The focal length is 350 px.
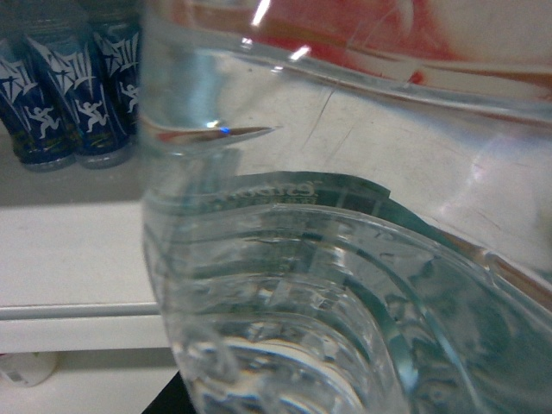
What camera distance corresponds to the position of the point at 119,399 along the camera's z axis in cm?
48.9

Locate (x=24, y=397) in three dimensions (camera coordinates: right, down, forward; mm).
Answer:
(-376, 266, 499)

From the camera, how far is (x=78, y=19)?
0.35 meters

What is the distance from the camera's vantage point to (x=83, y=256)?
30.5cm

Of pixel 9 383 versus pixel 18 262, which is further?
pixel 9 383

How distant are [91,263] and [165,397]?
0.25 m

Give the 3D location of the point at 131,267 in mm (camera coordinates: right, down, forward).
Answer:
(-128, 45, 291)

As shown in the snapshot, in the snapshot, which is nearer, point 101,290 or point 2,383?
point 101,290

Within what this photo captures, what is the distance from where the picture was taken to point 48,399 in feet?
1.62

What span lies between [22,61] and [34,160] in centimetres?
11.5

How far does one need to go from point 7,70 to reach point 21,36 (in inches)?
1.62

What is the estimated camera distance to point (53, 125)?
40.5 centimetres

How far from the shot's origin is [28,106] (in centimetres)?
38.2

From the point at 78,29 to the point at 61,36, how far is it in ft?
0.06

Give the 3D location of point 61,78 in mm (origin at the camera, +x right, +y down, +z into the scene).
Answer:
(-230, -142, 356)

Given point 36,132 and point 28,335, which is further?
point 36,132

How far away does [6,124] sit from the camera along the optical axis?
1.284 ft

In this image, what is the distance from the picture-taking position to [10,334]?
0.26 m

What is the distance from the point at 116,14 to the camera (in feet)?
1.22

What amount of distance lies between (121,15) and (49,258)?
0.27 metres

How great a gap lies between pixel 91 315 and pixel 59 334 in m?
0.03
